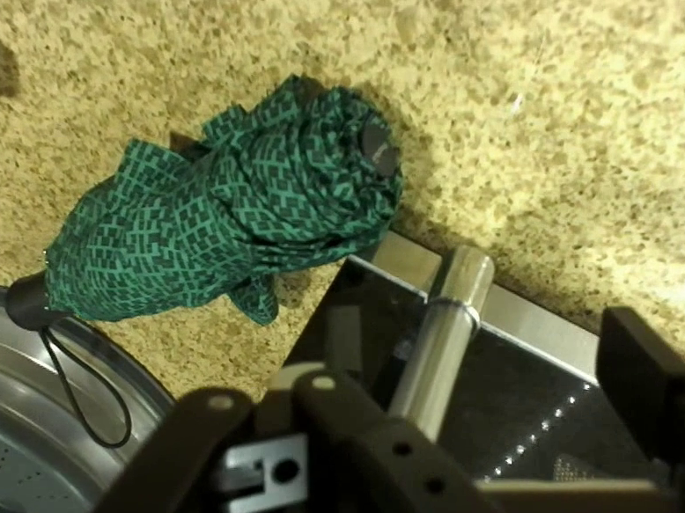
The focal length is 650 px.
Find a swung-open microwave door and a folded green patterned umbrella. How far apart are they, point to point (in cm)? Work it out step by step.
Swung-open microwave door: pixel (530, 407), depth ≈ 25.9 cm
Folded green patterned umbrella: pixel (213, 222), depth ≈ 25.9 cm
Difference across the image ≈ 14.7 cm
Depth difference = 25.9 − 25.9 = 0.0 cm
Total distance = √(difference across the image² + depth difference²) = √(14.7² + 0.0²) = 14.7 cm
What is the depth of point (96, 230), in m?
0.299
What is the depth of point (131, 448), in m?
0.440
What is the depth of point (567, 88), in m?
0.238
